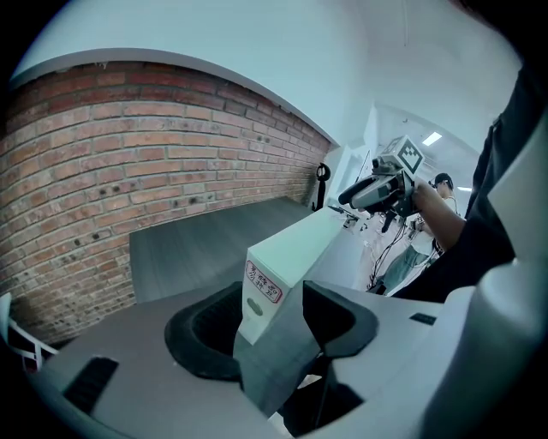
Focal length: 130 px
Which is nearest the camera out of the spot at (219,108) and the spot at (310,187)? The spot at (219,108), it seems.
Order the spot at (299,127) and the spot at (159,177) by distance to the camera: which is closest? The spot at (159,177) is nearer the lens.
Could you check which is nearer to the camera, the spot at (241,145) or the spot at (175,228)? The spot at (175,228), by the look of it.
Tell me how far into the scene the spot at (260,246) sits, measured from the camera. Estimated at 111 millimeters.
